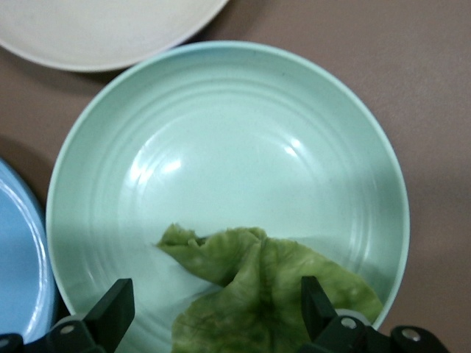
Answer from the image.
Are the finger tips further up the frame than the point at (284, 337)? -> Yes.
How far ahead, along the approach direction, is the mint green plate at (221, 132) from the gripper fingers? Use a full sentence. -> Measured along the approach axis, the fingertips are short of the mint green plate at (221, 132) by 1.7 cm.
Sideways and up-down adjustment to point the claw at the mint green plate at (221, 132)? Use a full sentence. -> Aiming the tool tip at the mint green plate at (221, 132) without moving forward requires 0.1 cm to the right and 8.6 cm up.
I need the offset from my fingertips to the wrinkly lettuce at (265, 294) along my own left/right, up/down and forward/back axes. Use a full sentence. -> The displacement from the fingertips to the wrinkly lettuce at (265, 294) in the end-effector frame is 2.5 cm to the right, 0.0 cm down and 1.5 cm back.
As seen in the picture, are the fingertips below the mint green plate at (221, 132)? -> Yes.
